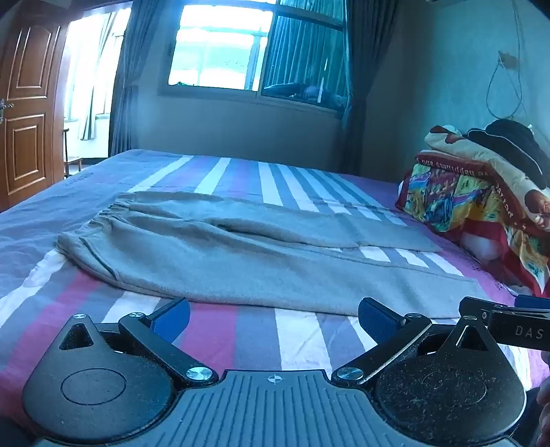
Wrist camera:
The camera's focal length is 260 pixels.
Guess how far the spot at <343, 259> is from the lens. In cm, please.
49.2 centimetres
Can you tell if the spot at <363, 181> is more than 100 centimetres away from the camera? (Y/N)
Y
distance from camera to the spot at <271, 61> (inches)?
77.2 inches
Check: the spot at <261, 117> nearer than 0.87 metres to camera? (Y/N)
N
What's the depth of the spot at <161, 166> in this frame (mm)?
1003 millimetres
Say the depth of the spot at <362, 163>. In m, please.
2.158 metres
